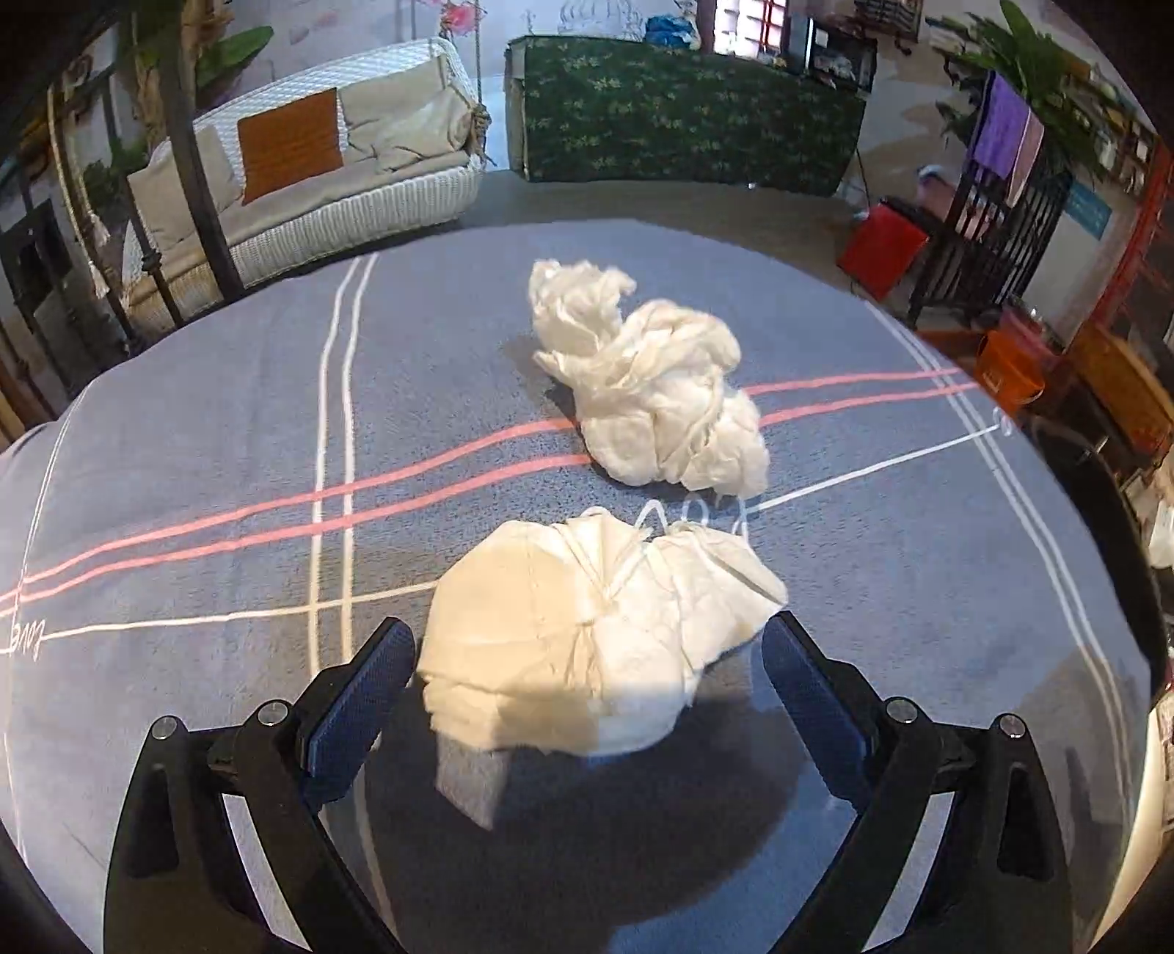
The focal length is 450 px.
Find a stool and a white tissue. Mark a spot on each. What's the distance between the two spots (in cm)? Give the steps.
Stool: pixel (886, 243), depth ≈ 109.1 cm
White tissue: pixel (658, 412), depth ≈ 11.5 cm
Difference across the image ≈ 127.7 cm
Depth difference = 109.1 − 11.5 = 97.6 cm
Straight-line distance = √(difference across the image² + depth difference²) = √(127.7² + 97.6²) = 160.7 cm
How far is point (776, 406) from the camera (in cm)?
17.0
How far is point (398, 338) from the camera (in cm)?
19.1
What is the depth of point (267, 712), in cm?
6.1
